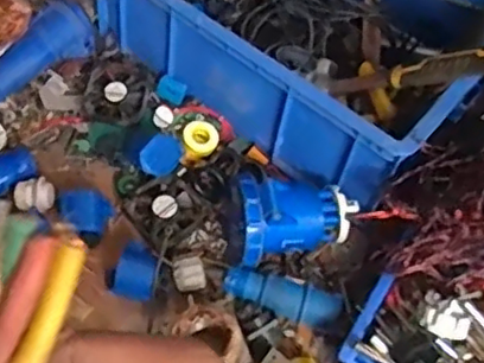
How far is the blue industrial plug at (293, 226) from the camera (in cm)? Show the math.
Opposite edges: (233, 210), (359, 210)
Actual span ≈ 14.5 cm
Span in pixels = 359 - 233 = 126 px
Focal length ≈ 720 px
Depth = focal length * actual span / span in pixels = 720 * 14.5 / 126 = 82.9 cm
